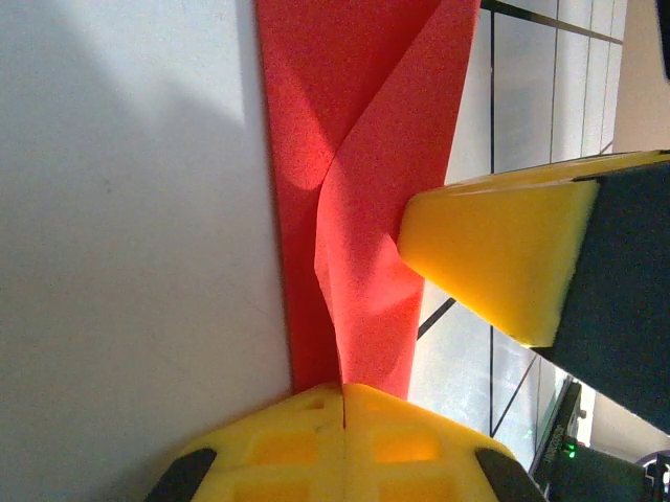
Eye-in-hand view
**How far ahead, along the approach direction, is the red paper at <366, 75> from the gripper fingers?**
1.2 inches

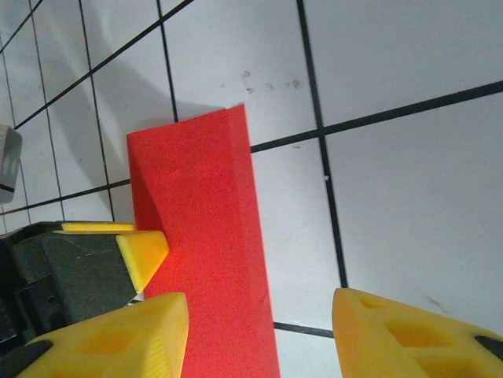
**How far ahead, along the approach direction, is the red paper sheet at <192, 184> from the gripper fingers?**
4.4 inches

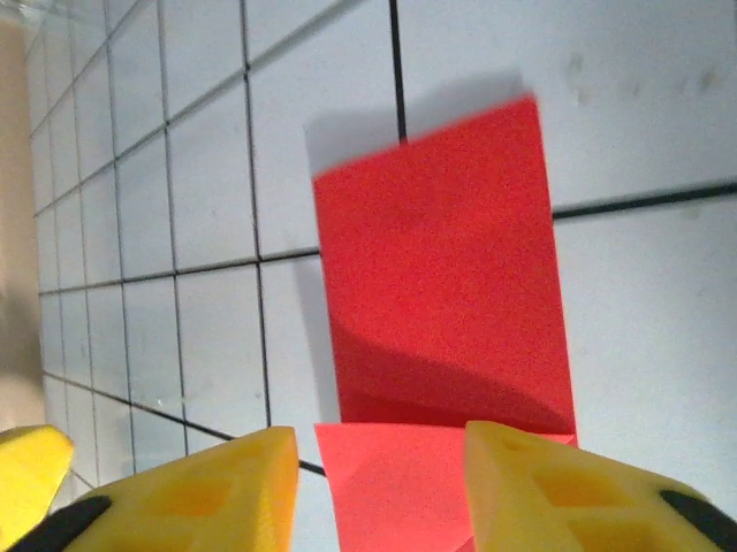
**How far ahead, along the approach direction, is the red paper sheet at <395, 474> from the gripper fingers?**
2.0 inches

